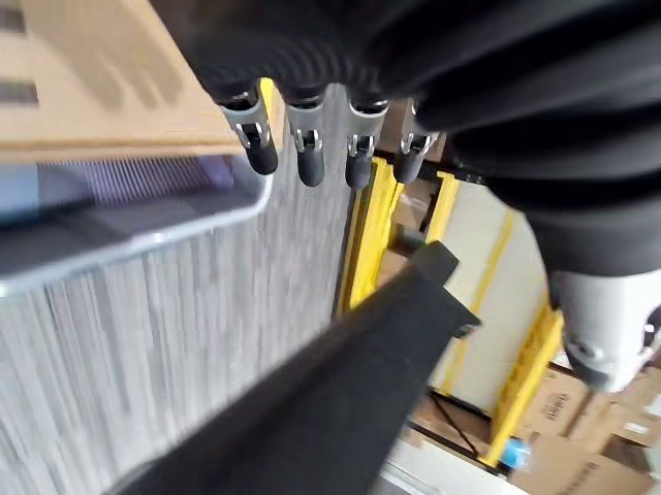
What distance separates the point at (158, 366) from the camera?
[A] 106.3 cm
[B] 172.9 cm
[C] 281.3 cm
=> [A] 106.3 cm
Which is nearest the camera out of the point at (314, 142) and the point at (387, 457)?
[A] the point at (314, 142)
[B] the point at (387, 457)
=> [B] the point at (387, 457)
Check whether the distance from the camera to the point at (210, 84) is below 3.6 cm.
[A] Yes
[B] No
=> [B] No
